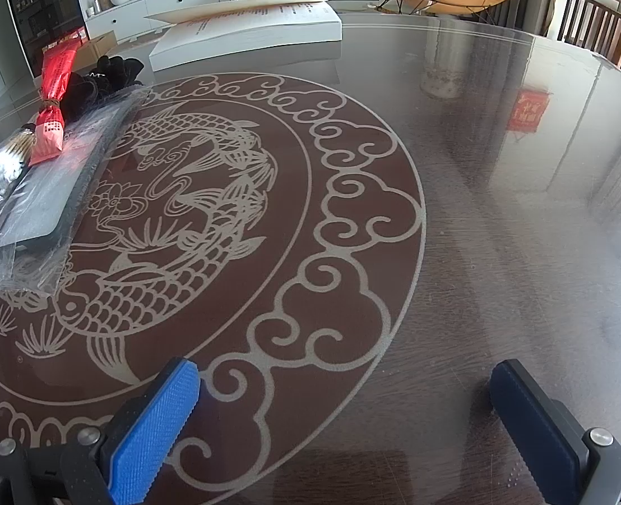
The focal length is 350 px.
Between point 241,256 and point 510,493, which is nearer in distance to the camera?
point 510,493

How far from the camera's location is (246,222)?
162 millimetres

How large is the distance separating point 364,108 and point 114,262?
7.23 inches

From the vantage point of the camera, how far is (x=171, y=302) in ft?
0.453

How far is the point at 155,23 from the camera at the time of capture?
7.033 ft

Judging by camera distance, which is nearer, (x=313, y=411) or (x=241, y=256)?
(x=313, y=411)

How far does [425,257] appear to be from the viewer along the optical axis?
0.143 metres

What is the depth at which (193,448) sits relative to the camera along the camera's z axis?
101mm

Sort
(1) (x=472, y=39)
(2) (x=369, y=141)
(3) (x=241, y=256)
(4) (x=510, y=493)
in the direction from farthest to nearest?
(1) (x=472, y=39)
(2) (x=369, y=141)
(3) (x=241, y=256)
(4) (x=510, y=493)

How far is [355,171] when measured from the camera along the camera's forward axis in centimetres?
17.9

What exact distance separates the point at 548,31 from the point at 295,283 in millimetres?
2488

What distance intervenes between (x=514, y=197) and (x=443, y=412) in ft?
0.404

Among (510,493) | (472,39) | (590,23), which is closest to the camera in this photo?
(510,493)

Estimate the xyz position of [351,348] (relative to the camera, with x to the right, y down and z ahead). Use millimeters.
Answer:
(15, 35, 121)

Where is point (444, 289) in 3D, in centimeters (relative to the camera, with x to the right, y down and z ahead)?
(5.4, 1.5, 13.2)

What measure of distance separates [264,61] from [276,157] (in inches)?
6.46

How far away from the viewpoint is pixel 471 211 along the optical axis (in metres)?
0.158

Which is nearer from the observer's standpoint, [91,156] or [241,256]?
[241,256]

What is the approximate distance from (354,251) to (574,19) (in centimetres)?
241.6

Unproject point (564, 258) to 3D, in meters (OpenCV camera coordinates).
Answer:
(0.124, 0.002, 0.136)

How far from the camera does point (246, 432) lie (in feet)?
0.343

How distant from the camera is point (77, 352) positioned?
4.94 inches

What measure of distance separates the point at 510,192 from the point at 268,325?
0.144m
